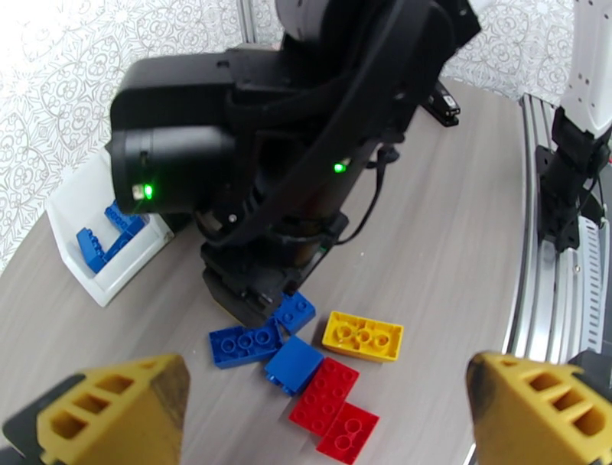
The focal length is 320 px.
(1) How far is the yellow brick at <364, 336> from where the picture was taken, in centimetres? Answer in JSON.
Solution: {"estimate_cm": 26.1}
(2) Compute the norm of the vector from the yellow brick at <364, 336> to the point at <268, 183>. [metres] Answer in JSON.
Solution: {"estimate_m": 0.174}
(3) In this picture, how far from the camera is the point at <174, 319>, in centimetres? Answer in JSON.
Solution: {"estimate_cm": 28.7}
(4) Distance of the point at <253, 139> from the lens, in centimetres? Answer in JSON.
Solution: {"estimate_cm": 11.8}
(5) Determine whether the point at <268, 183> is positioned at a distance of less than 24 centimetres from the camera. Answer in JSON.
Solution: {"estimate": true}
